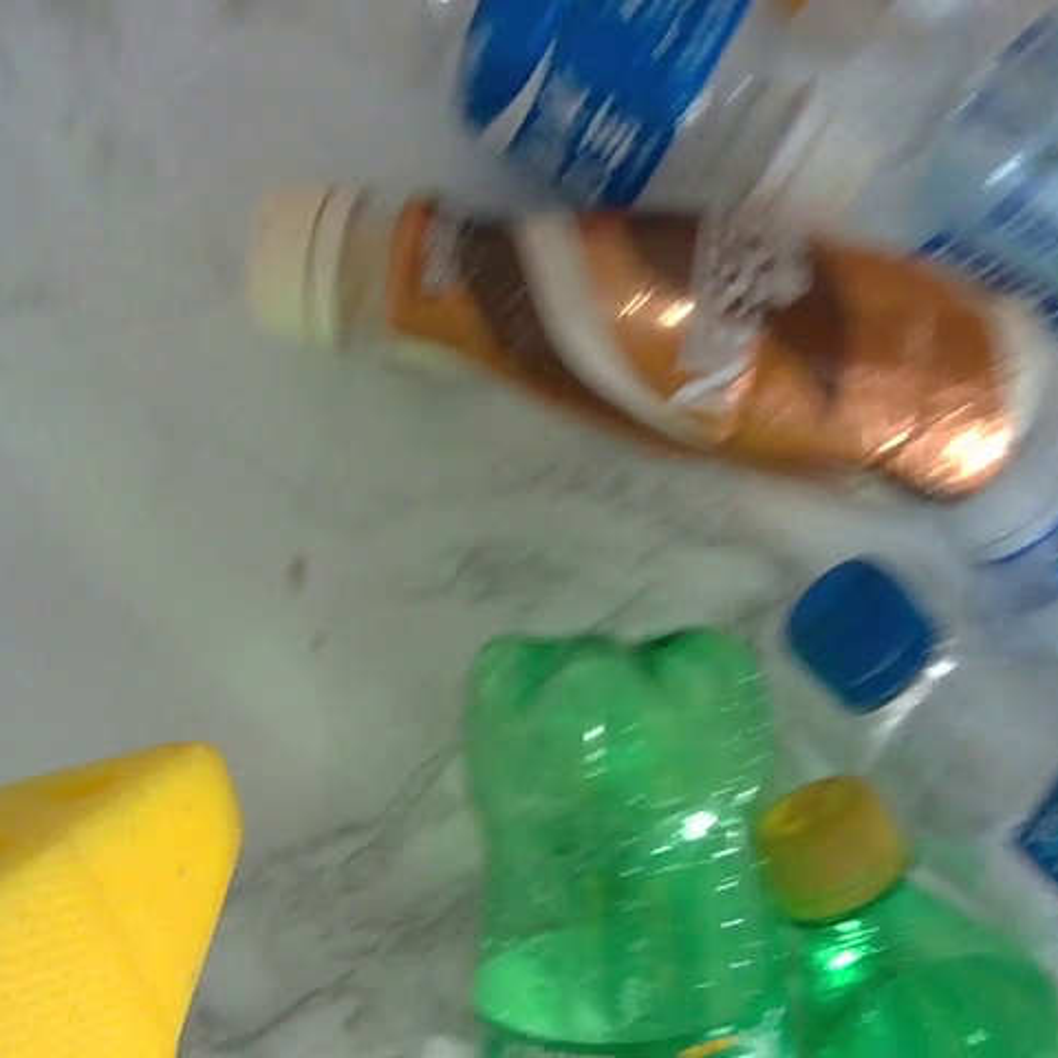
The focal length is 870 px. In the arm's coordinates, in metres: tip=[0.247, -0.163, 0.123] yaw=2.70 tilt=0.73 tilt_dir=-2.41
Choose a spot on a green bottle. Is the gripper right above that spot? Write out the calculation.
Green bottle: pixel (607, 860)
Going straight down, the gripper lands at: (544, 741)
Error right in the picture ~ 0.011 m
Error up in the picture ~ -0.020 m
Picture right, in the arm's axes = (cos(yaw), sin(yaw)) = (cos(2.70), sin(2.70)) = (-0.904, 0.427)
Picture up, in the arm's axes = (-sin(yaw), cos(yaw)) = (-0.427, -0.904)
Move = error right * picture right + error up * picture up = 0.011 * (-0.904, 0.427) + (-0.020) * (-0.427, -0.904) = (-0.001, 0.023) m
Goal = tip + move = (0.247, -0.163) + (-0.001, 0.023) = (0.246, -0.140) m
Distance to move = sqrt((-0.001)**2 + 0.023**2) = 0.023 m
Lined up (within 0.02 m)? 0.023 >= 0.02, so no
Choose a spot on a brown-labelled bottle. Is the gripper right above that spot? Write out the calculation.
Brown-labelled bottle: pixel (697, 353)
Going straight down, the gripper lands at: (544, 741)
Error right in the picture ~ 0.028 m
Error up in the picture ~ 0.073 m
Picture right, in the arm's axes = (cos(yaw), sin(yaw)) = (cos(2.70), sin(2.70)) = (-0.904, 0.427)
Picture up, in the arm's axes = (-sin(yaw), cos(yaw)) = (-0.427, -0.904)
Move = error right * picture right + error up * picture up = 0.028 * (-0.904, 0.427) + 0.073 * (-0.427, -0.904) = (-0.056, -0.054) m
Goal = tip + move = (0.247, -0.163) + (-0.056, -0.054) = (0.191, -0.217) m
Distance to move = sqrt((-0.056)**2 + (-0.054)**2) = 0.078 m
Lined up (within 0.02 m)? 0.078 >= 0.02, so no
